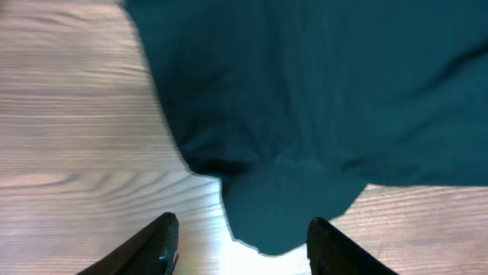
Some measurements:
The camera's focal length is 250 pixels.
Guess how far the dark fabric at 322,92 is from the lens.
a: 23.5cm b: 16.4cm
a
For this frame, decide whether the end effector is aligned with the dark fabric at 322,92 to within 3.1cm.
a: No b: Yes
a
